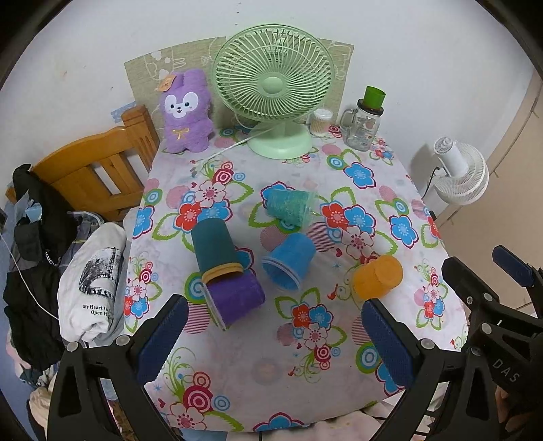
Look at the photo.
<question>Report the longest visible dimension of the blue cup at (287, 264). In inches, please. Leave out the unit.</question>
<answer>3.6</answer>
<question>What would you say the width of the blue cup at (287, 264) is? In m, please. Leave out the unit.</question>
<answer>0.061</answer>
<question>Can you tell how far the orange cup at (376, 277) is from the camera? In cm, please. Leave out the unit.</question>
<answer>27.4</answer>
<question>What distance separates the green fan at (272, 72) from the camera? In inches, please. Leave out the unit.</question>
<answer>10.3</answer>
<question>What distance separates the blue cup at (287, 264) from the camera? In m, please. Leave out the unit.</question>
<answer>0.291</answer>
